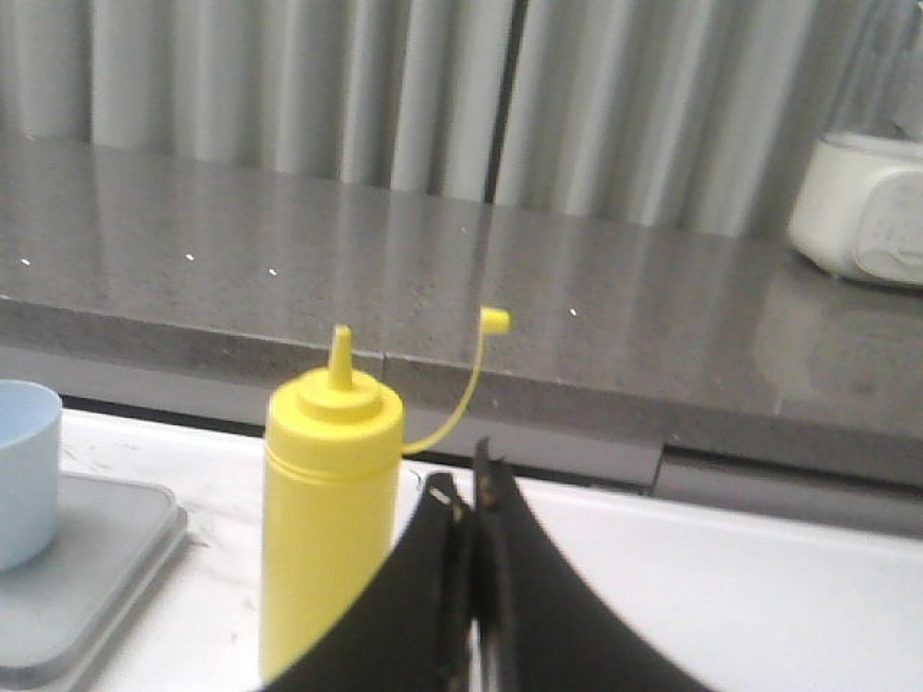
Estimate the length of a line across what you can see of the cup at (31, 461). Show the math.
Physical size ≈ 9.1 cm
Edges: (31, 382), (31, 558)
Apparent size = 558 - 382 = 176 px
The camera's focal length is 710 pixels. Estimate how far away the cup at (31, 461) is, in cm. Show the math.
Distance from the camera = focal length × physical size / apparent size = 710 × 9.1 / 176 = 36.7 cm
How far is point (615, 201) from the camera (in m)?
1.124
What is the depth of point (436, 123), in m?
1.109
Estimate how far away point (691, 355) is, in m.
0.612
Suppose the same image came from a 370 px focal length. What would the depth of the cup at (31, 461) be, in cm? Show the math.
Distance from the camera = focal length × physical size / apparent size = 370 × 9.1 / 176 = 19.1 cm
